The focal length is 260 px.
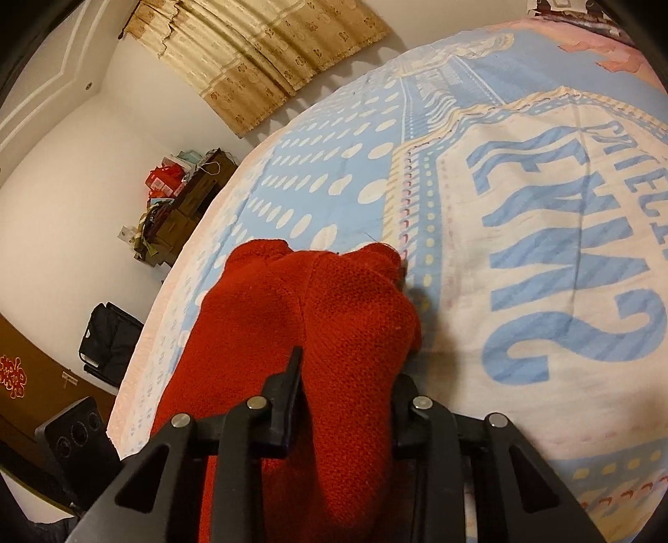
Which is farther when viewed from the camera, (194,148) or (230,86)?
(194,148)

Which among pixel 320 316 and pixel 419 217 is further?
pixel 419 217

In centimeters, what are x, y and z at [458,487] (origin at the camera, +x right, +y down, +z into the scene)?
(2.9, 4.8, 4.2)

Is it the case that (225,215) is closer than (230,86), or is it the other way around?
(225,215)

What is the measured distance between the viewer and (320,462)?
0.226 feet

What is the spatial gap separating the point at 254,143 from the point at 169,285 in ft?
6.210

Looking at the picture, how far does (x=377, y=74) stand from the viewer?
1.951 feet

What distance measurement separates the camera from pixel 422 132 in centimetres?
21.9

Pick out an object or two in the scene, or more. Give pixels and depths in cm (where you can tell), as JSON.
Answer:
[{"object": "cluttered dresser", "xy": [180, 201], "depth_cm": 172.1}, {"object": "black bag", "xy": [109, 338]}]

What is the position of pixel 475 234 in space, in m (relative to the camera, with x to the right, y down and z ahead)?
(0.079, -0.031, 0.129)

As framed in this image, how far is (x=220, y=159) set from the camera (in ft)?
6.719

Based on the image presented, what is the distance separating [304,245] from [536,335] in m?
0.200

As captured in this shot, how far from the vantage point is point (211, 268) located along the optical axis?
0.427 meters

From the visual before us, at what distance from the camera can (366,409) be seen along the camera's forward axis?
75 mm

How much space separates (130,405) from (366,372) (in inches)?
26.53

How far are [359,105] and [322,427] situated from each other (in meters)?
0.558

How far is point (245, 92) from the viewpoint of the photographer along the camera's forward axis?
150.4 centimetres

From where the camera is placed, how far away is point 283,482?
0.078 metres
